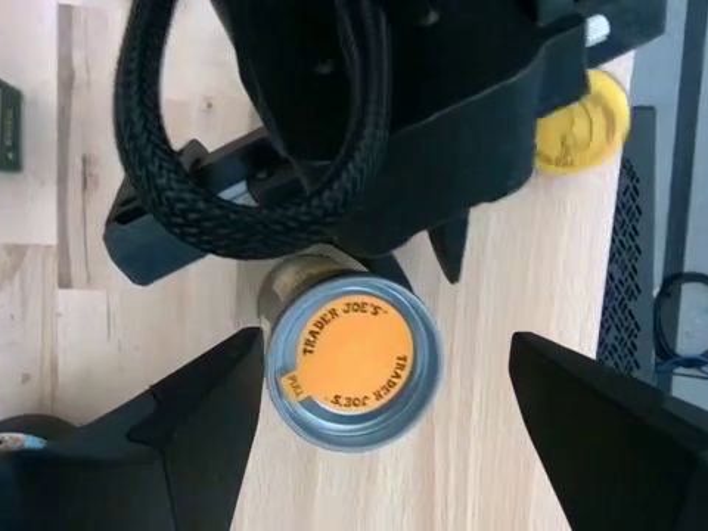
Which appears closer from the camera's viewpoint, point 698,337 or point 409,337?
point 409,337

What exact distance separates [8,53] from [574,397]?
1.307 ft

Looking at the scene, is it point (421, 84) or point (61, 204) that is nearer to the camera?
point (421, 84)

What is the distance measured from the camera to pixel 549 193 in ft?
0.822

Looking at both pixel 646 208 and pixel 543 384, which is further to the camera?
pixel 646 208

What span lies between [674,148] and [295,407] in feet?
5.034

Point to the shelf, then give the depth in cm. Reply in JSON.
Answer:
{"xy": [518, 280], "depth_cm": 25.1}

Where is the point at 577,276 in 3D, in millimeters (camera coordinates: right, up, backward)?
(121, -6, -259)

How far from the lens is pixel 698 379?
1.404 meters

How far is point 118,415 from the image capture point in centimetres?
6.5

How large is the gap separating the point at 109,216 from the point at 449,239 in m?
0.122

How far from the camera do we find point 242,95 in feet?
1.159

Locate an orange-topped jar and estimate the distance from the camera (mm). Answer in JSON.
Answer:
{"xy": [353, 368], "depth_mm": 127}

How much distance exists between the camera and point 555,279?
0.839 ft

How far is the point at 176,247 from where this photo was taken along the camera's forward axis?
145 mm

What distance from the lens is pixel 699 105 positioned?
1.325 metres

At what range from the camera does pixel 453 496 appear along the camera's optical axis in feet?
0.834

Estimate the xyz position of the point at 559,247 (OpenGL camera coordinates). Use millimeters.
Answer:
(109, 10, -255)

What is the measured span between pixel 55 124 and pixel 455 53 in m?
0.335
